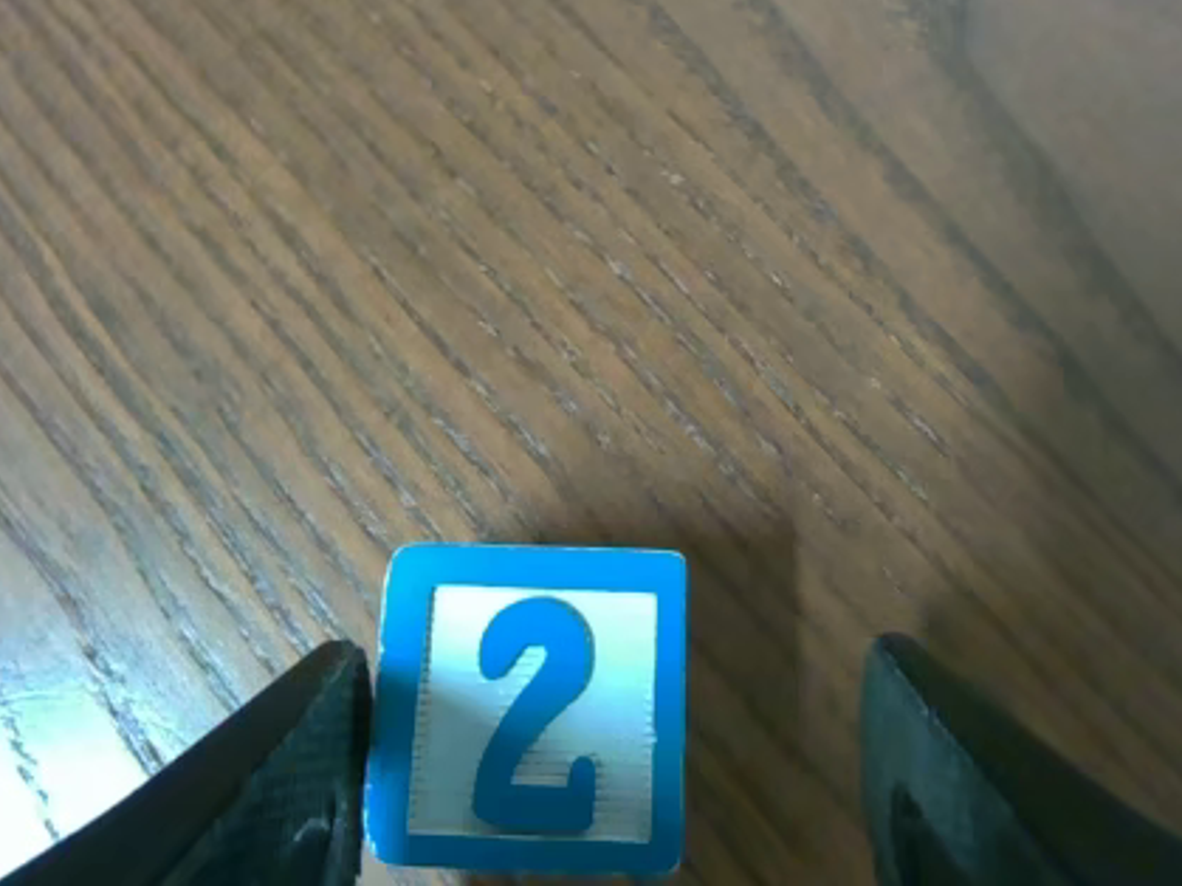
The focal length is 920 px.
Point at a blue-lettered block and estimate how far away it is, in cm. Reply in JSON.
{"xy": [528, 757], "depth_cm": 8.5}
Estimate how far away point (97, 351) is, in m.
0.126
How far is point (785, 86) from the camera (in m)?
0.143
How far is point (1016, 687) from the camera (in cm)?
11.8
